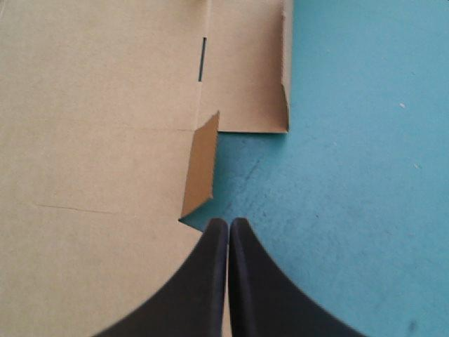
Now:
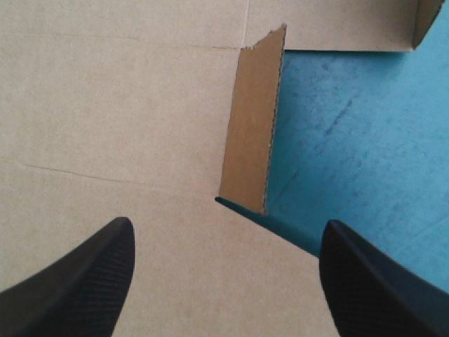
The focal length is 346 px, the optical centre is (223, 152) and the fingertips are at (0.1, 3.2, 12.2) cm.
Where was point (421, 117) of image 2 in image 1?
[296, 168]
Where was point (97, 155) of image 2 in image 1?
[95, 196]
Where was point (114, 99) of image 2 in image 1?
[110, 160]
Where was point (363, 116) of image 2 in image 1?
[265, 169]
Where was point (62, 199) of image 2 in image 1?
[63, 228]
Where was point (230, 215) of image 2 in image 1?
[188, 229]
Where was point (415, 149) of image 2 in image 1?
[295, 186]
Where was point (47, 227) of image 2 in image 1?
[48, 250]
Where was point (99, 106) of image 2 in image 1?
[98, 164]
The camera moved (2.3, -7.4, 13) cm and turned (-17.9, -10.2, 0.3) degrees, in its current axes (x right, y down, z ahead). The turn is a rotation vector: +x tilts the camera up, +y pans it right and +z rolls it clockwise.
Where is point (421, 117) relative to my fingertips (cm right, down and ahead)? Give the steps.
Same point in image 1: (296, 168)
Lens distortion: small
Without the rotation = (296, 168) rotated by (17.9, 10.2, -0.3) degrees = (368, 54)
Parallax in y = 54 − 117 = -63 px
Pixels from centre = 54 − 152 = -98 px
Depth = (focal length × move down − pixels from centre × move ahead) / parallax = (346 × (-7.4) − (-98) × 13) / (-63) = (-2560.4 − (-1274)) / (-63) = -1286.4 / (-63) = 20.4 cm
Right of the camera = (x − centre x) × depth / focal length = (421 − 223) × 20.4 / 346 = 11.7 cm
Down from the camera = (y − centre y) × depth / focal length = (117 − 152) × 20.4 / 346 = -2.1 cm
Offset = (right, down, depth) − fingertips = (11.7, -2.1, 20.4) − (0.1, 3.2, 12.2) = (11.6, -5.3, 8.2) cm
Between the fingers? no
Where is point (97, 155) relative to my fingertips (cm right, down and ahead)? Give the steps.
Same point in image 1: (95, 196)
Lens distortion: small
Without the rotation = (95, 196) rotated by (17.9, 10.2, -0.3) degrees = (161, 88)
Parallax in y = 88 − 155 = -67 px
Pixels from centre = 88 − 152 = -64 px
Depth = (focal length × move down − pixels from centre × move ahead) / parallax = (346 × (-7.4) − (-64) × 13) / (-67) = (-2560.4 − (-832)) / (-67) = -1728.4 / (-67) = 25.8 cm
Right of the camera = (x − centre x) × depth / focal length = (97 − 223) × 25.8 / 346 = -9.4 cm
Down from the camera = (y − centre y) × depth / focal length = (155 − 152) × 25.8 / 346 = 0.2 cm
Offset = (right, down, depth) − fingertips = (-9.4, 0.2, 25.8) − (0.1, 3.2, 12.2) = (-9.5, -3.0, 13.6) cm
Between the fingers? no
